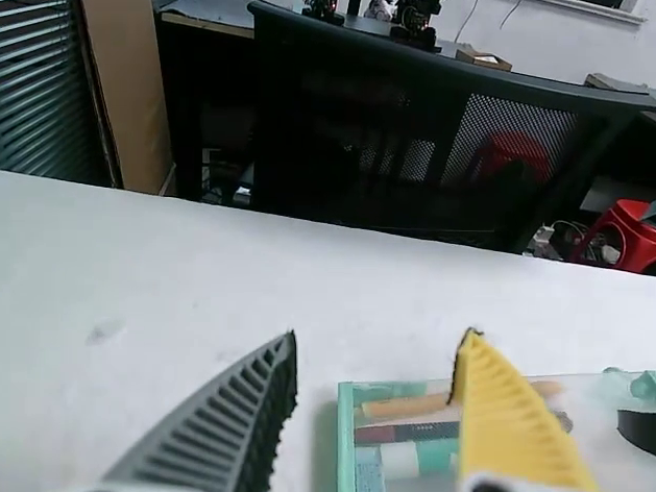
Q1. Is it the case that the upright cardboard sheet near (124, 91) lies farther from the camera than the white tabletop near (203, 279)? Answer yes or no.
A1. Yes

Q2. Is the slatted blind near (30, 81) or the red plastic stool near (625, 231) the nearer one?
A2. slatted blind

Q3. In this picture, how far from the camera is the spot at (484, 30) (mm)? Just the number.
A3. 1897

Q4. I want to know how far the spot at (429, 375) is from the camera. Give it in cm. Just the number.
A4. 36.4

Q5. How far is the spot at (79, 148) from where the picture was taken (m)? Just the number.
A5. 0.920

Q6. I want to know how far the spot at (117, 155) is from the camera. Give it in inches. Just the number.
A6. 38.9

